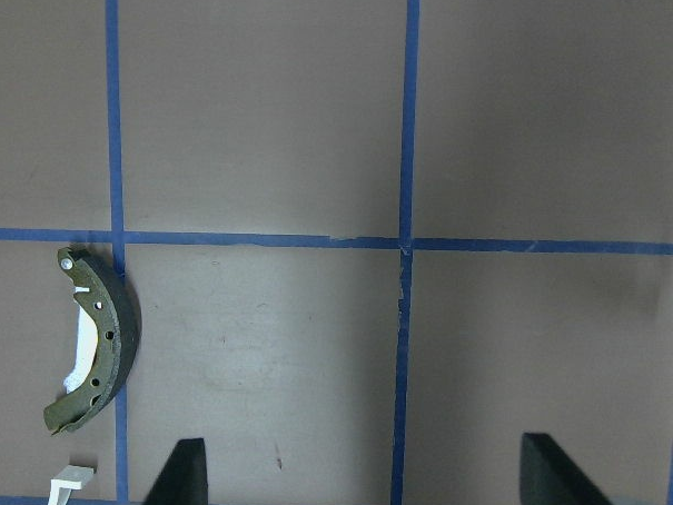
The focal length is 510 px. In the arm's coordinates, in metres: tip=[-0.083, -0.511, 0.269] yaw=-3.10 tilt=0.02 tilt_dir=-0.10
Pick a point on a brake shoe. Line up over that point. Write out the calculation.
Brake shoe: pixel (107, 349)
Spot straight below the gripper: (341, 297)
Gap right in the picture ≈ -0.191 m
Gap up in the picture ≈ -0.038 m
Picture right, in the arm's axes = (cos(yaw), sin(yaw)) = (cos(-3.10), sin(-3.10)) = (-0.999, -0.042)
Picture up, in the arm's axes = (-sin(yaw), cos(yaw)) = (0.042, -0.999)
Move = gap right × picture right + gap up × picture up = -0.191 × (-0.999, -0.042) + (-0.038) × (0.042, -0.999) = (0.189, 0.046) m
New position = tip + move = (-0.083, -0.511) + (0.189, 0.046) = (0.106, -0.465) m
Length of the move = √(0.189² + 0.046²) = 0.195 m
Lined up already (within 0.02 m)? 0.195 ≥ 0.02, so no
